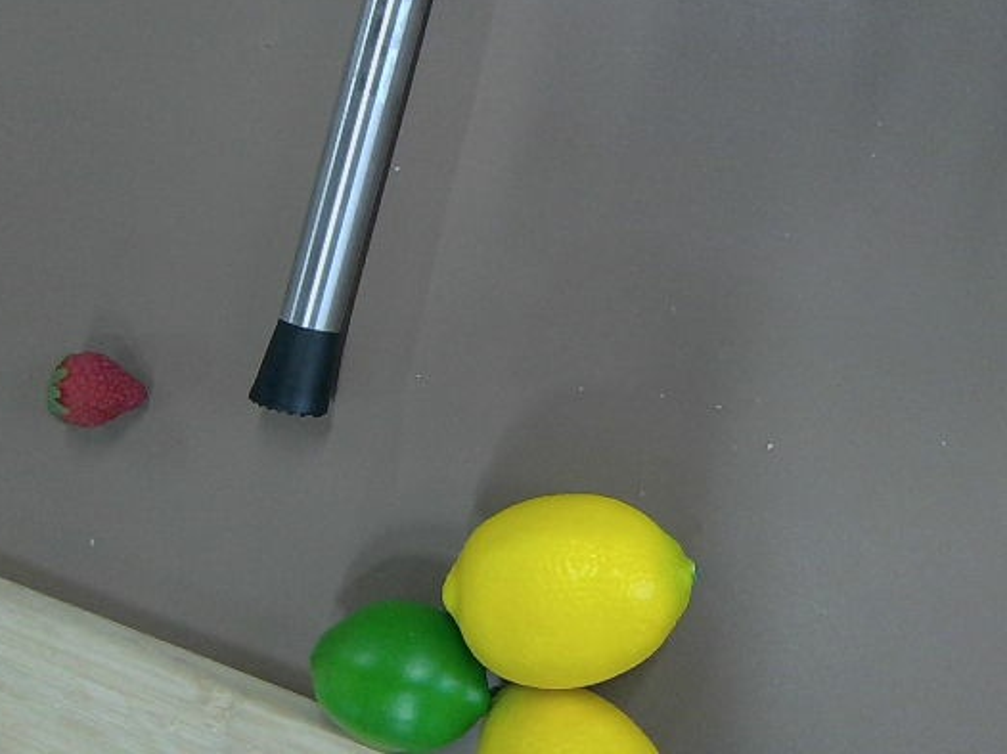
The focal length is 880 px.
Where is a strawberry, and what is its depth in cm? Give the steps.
Location: (90, 391)
Opposite edges: (97, 353), (97, 423)
Span in the image = 423 − 353 = 70 px
Real span ≈ 3.0 cm
Distance = focal length × real span ÷ span in the image = 880 × 3.0 ÷ 70 = 37.7 cm
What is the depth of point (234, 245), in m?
0.386
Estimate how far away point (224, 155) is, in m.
0.387
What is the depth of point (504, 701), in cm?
33.0
